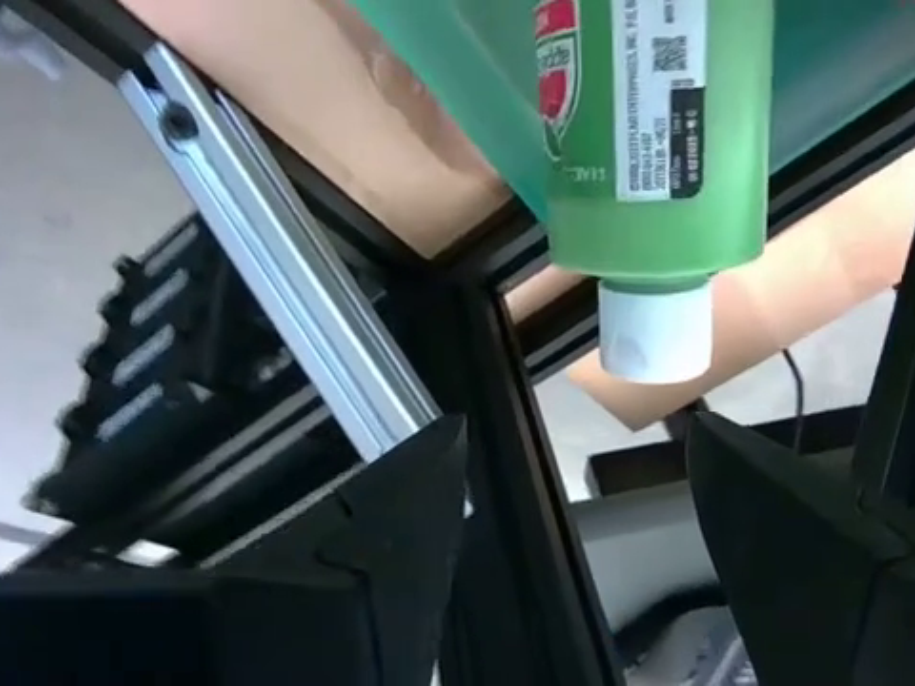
Starting from the current fingertip position, how should the arm move in the gripper frame to reach the green paint bottle at 656,65?
=> The green paint bottle at 656,65 is 1.4 cm right, 6.3 cm up and 3.6 cm forward.
